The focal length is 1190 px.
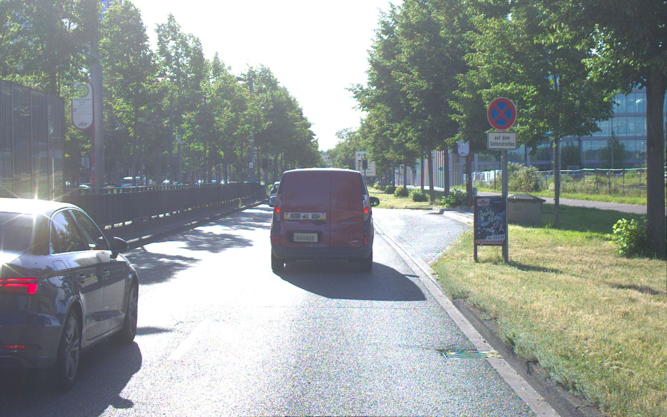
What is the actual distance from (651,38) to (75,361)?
1367 cm

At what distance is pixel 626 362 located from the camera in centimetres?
910

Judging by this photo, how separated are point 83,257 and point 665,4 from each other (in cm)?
1625

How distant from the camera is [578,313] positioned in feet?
41.0

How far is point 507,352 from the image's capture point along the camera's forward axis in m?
11.2

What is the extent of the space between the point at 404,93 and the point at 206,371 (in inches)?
2106

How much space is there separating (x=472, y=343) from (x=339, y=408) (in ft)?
12.4

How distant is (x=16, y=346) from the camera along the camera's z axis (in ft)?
24.7

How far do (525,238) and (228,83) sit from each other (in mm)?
27402

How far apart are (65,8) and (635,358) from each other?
16.5 metres

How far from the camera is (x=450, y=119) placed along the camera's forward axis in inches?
2063

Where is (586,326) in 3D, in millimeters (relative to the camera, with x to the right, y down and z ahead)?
(2425, 1149, 11298)

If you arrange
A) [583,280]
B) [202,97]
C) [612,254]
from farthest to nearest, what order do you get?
[202,97], [612,254], [583,280]

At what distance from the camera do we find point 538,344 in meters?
10.1

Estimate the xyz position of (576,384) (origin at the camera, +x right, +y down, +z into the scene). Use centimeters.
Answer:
(171, 125, 828)

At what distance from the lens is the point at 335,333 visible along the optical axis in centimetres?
1236

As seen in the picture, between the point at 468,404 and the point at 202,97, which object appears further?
the point at 202,97

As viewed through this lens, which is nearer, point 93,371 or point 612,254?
point 93,371

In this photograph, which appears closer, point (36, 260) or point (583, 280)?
point (36, 260)

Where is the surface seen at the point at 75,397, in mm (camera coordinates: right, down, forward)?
(-1845, 1384, 8575)

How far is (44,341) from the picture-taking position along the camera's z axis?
7.88 m

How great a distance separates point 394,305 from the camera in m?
15.3

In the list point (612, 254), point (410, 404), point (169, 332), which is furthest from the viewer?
point (612, 254)
